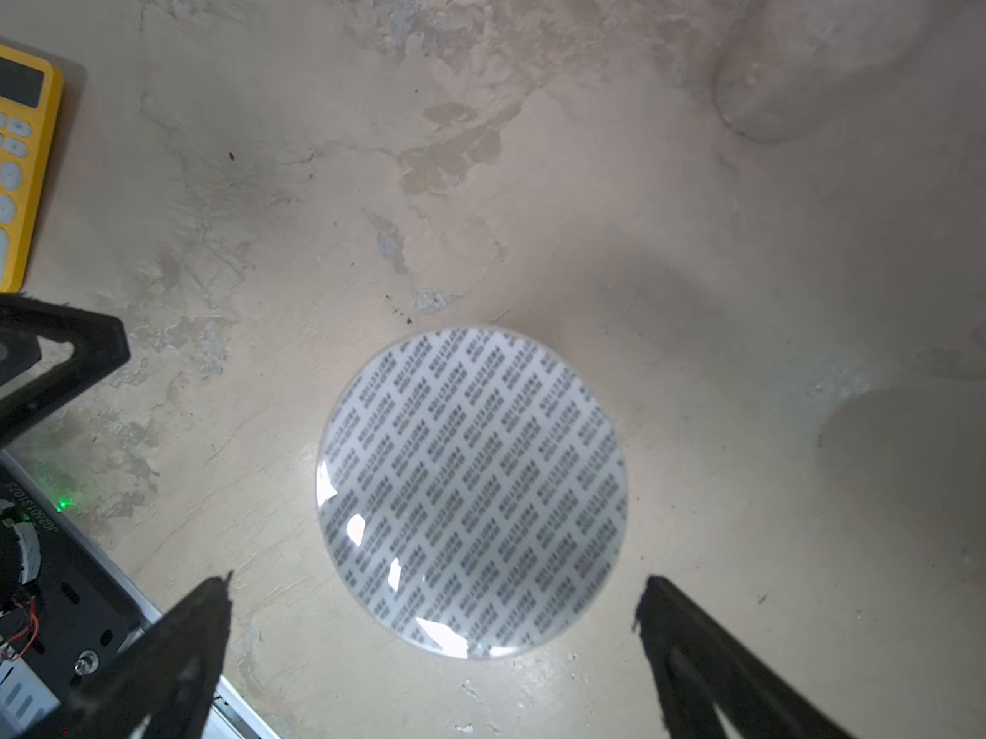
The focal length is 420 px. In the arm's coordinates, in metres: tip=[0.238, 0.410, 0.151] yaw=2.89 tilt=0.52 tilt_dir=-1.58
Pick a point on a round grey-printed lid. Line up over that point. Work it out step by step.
Round grey-printed lid: pixel (471, 491)
Spot straight below the gripper: (447, 573)
Offset right in the picture ≈ 0.007 m
Offset up in the picture ≈ 0.020 m
Picture right, in the arm's axes = (cos(yaw), sin(yaw)) = (cos(2.89), sin(2.89)) = (-0.969, 0.249)
Picture up, in the arm's axes = (-sin(yaw), cos(yaw)) = (-0.249, -0.969)
Move = offset right × picture right + offset up × picture up = 0.007 × (-0.969, 0.249) + 0.020 × (-0.249, -0.969) = (-0.012, -0.018) m
Target = tip + move = (0.238, 0.410) + (-0.012, -0.018) = (0.226, 0.392) m
Length of the move = √((-0.012)² + (-0.018)²) = 0.022 m
Lined up already (within 0.02 m)? 0.022 ≥ 0.02, so no
